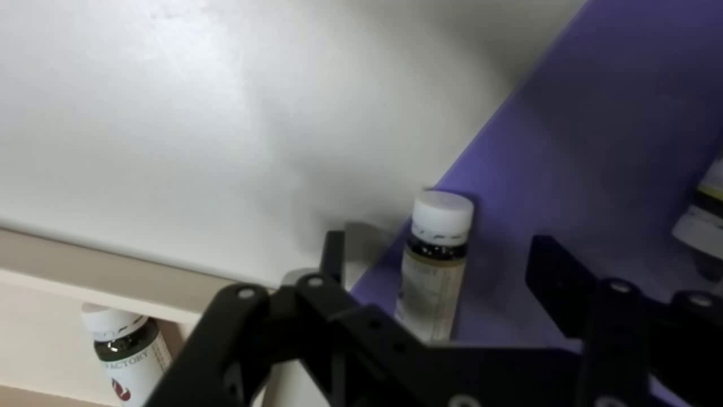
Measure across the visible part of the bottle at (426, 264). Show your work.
Actual span ≈ 2.3 cm
Endpoints: (402, 260), (463, 272)
Span in the image = √((463 - 402)² + (272 - 260)²) = 62 px
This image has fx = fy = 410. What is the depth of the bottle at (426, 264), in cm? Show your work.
Depth = focal length × actual span / span in the image = 410 × 2.3 / 62 = 15.2 cm
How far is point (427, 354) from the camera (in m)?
0.084
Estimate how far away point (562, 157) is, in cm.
16.2
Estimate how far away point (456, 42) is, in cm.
14.6
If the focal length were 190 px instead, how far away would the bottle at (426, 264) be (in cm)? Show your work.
Depth = focal length × actual span / span in the image = 190 × 2.3 / 62 = 7.0 cm
